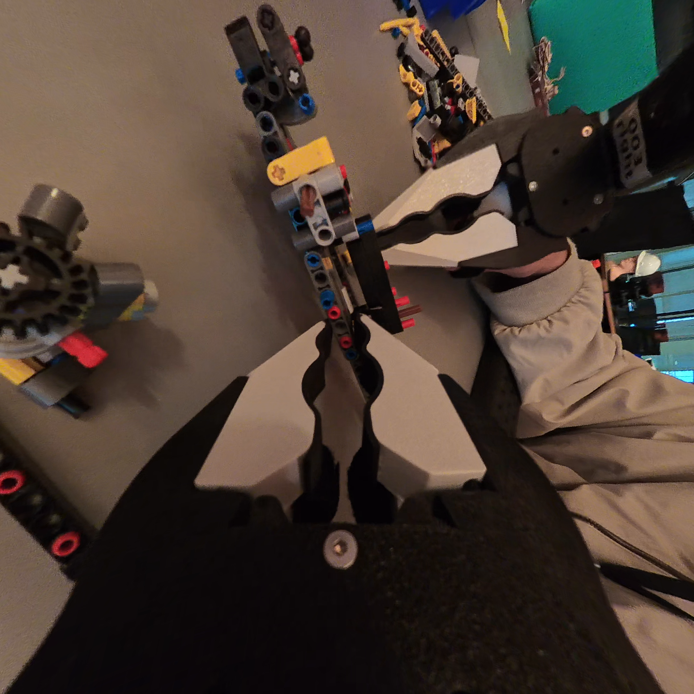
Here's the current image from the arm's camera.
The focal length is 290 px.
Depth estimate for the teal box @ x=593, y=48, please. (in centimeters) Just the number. 89.4
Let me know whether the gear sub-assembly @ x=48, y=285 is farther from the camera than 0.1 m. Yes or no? No
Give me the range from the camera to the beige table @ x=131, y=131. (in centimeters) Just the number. 11.6
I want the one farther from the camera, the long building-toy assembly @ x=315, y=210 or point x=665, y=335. point x=665, y=335
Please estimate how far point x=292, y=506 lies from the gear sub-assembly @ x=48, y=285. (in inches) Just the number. 5.3
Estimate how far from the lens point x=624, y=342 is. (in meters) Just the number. 3.442
